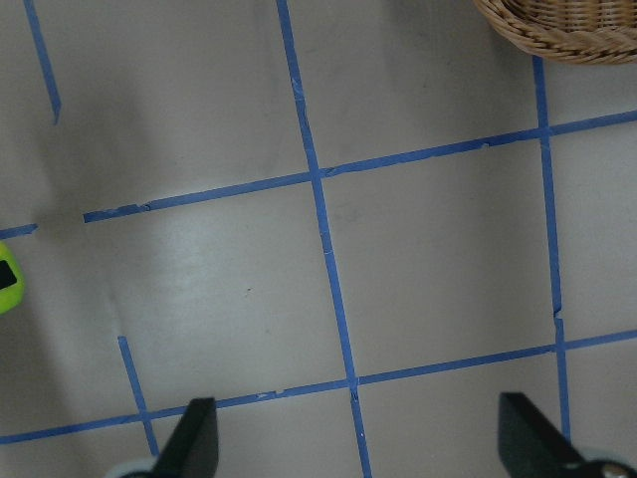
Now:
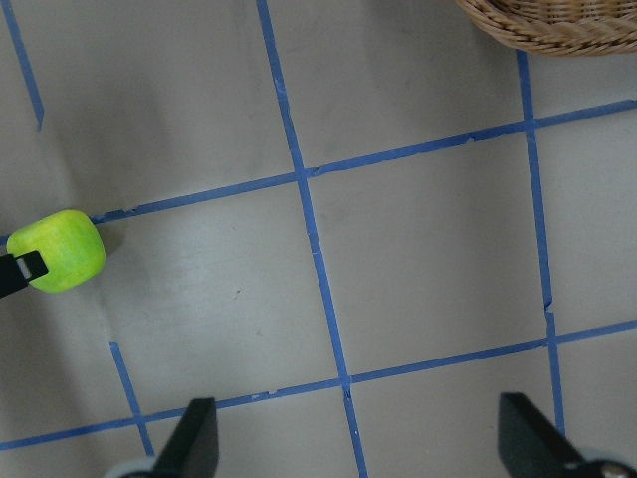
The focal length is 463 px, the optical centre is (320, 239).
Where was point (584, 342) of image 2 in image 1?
[592, 349]
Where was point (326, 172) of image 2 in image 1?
[341, 173]
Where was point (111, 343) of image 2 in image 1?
[120, 337]
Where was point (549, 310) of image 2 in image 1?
[558, 316]
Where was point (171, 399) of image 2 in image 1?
[178, 396]
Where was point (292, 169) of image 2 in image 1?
[306, 169]
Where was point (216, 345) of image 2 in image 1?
[224, 342]
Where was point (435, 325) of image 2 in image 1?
[444, 328]
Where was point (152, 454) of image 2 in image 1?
[156, 453]
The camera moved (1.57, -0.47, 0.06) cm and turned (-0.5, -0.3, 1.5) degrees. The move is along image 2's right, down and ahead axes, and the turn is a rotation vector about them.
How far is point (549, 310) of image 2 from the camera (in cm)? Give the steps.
In image 1: (558, 316)
Lens distortion: small
With the camera's turn undone = (558, 316) rotated by (0.5, 0.3, -1.5) degrees = (563, 306)
Disparity in x = 563 - 549 = 14 px
Pixels from centre = 563 - 320 = 243 px
Depth = (focal length * move right - pixels from centre * move ahead) / disparity = (463 * 1.57 - 243 * 0.06) / 14 = (726.91 - 14.58) / 14 = 712.33 / 14 = 50.9 cm
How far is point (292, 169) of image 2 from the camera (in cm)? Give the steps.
In image 1: (306, 169)
Lens distortion: small
With the camera's turn undone = (306, 169) rotated by (0.5, 0.3, -1.5) degrees = (307, 165)
Disparity in x = 307 - 292 = 15 px
Pixels from centre = 307 - 320 = -13 px
Depth = (focal length * move right - pixels from centre * move ahead) / disparity = (463 * 1.57 - (-13) * 0.06) / 15 = (726.91 - (-0.78)) / 15 = 727.69 / 15 = 48.5 cm
